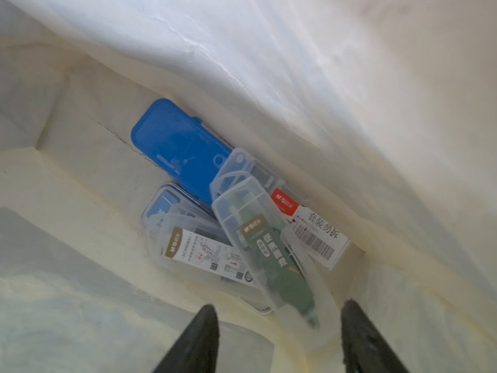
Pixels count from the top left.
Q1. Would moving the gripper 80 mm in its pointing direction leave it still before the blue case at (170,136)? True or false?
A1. true

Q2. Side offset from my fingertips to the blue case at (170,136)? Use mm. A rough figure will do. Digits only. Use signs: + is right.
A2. -97

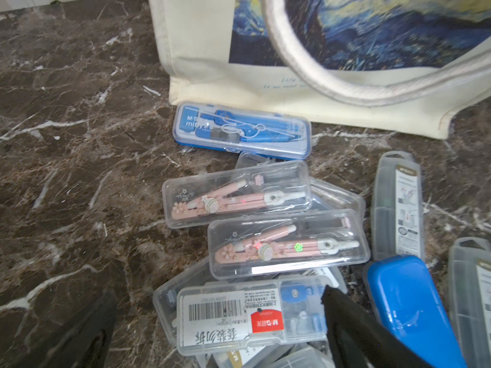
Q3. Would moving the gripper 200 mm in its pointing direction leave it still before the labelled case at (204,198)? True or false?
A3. false

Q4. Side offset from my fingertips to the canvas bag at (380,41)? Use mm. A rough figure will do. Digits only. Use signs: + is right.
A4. +144

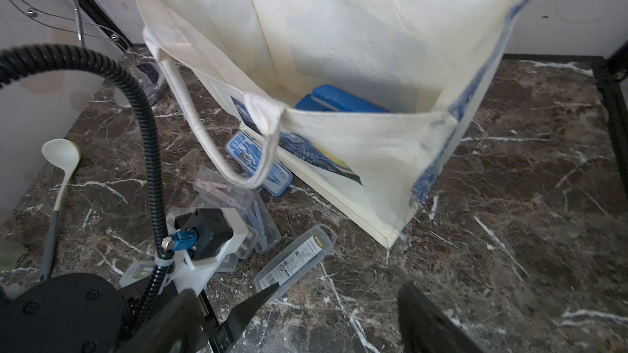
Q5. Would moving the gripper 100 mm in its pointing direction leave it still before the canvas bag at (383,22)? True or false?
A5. true

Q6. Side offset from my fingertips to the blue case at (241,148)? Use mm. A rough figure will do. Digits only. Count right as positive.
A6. -113

